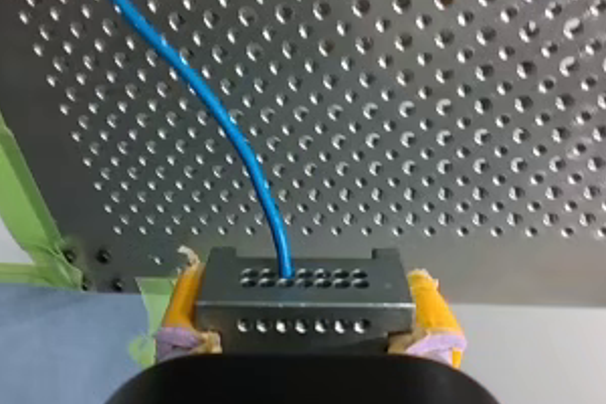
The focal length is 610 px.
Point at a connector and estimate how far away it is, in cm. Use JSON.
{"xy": [297, 289], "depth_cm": 11.5}
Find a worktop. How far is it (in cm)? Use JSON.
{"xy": [522, 91], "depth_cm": 31.9}
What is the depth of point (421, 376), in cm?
8.2
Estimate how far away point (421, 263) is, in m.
0.407
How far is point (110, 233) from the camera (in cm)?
44.4
